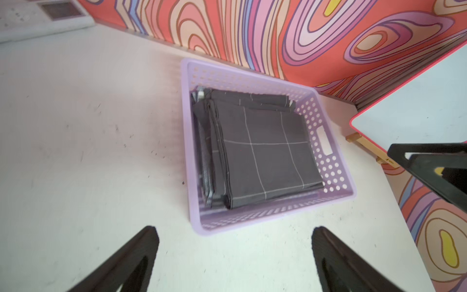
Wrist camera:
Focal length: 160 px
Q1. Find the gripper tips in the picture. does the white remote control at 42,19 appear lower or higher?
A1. higher

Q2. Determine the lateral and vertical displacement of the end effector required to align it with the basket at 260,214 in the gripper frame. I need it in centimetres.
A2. right: 4.0 cm, then down: 11.1 cm

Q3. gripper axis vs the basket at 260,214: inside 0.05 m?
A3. no

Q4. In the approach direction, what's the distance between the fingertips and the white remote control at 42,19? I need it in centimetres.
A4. approximately 25.7 cm

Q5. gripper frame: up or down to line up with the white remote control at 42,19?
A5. up

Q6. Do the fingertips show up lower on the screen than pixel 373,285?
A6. no

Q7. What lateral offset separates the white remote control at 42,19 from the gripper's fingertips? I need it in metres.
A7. left: 0.308 m

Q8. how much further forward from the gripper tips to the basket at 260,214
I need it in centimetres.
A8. approximately 11.1 cm

